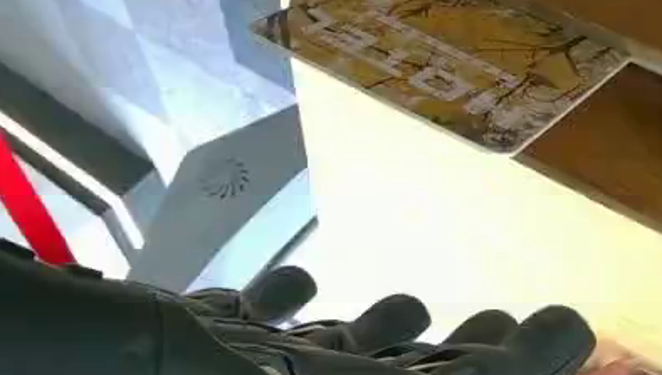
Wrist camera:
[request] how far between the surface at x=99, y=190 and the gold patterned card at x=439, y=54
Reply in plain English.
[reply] Close to 343 cm.
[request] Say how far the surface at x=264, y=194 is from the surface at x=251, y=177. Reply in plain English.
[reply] Best guess: 5 cm.
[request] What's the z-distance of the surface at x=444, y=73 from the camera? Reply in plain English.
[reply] 12 cm or so.
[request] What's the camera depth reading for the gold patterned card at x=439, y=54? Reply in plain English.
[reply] 13 cm or so.
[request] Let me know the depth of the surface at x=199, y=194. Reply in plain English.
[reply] 136 cm.
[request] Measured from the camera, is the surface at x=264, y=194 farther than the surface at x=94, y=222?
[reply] No.
